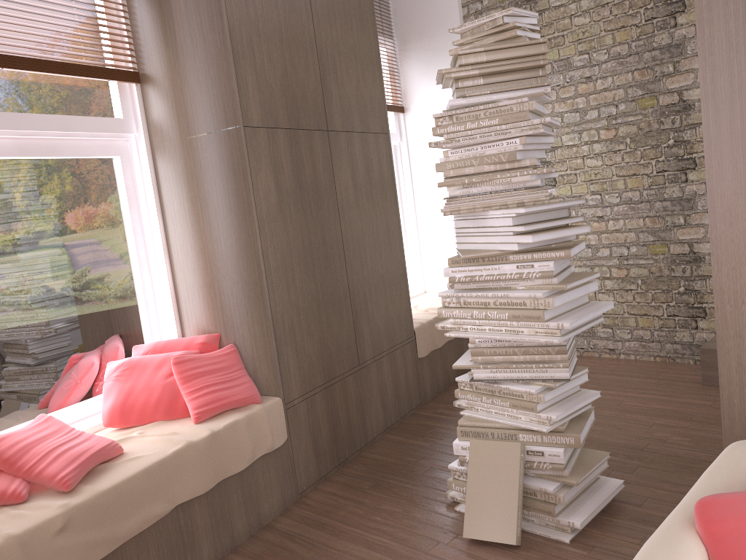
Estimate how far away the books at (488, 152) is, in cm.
277.6
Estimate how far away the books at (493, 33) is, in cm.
269.4
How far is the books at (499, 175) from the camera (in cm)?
278.3
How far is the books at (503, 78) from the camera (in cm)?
274.3
